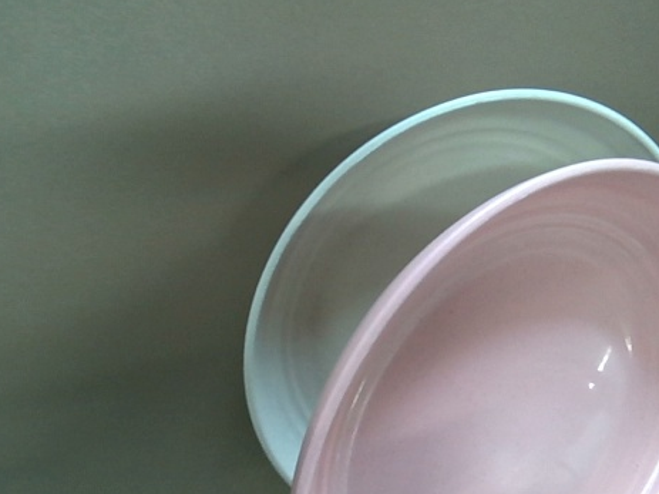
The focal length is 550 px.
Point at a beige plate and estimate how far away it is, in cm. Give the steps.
Position in the image: (353, 268)
Endpoints: (245, 381), (583, 98)
Span in the image = sqrt((583 - 245)**2 + (381 - 98)**2) = 441 px
True span ~ 17.0 cm
Distance = focal length * true span / span in the image = 550 * 17.0 / 441 = 21.2 cm
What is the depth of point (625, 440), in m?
0.210
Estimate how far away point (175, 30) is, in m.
0.175
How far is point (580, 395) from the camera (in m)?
0.201
